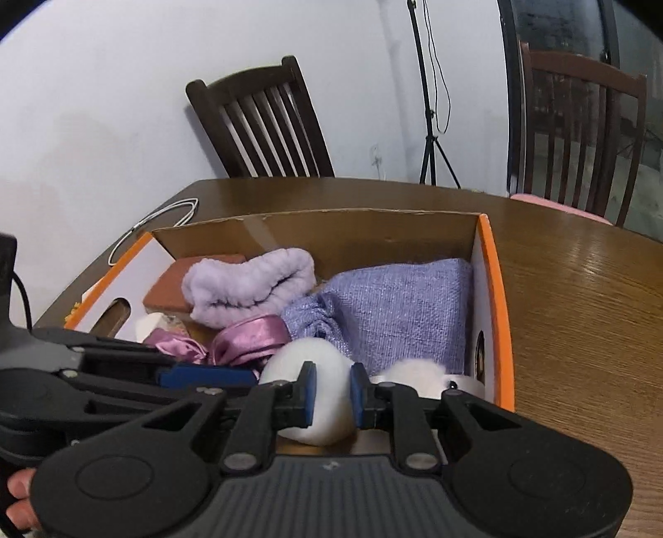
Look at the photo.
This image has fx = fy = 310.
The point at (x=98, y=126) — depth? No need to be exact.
Close to 405 mm.
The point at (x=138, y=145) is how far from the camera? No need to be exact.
499 mm from the camera.
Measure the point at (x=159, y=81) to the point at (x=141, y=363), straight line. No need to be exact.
Estimated: 670 mm.
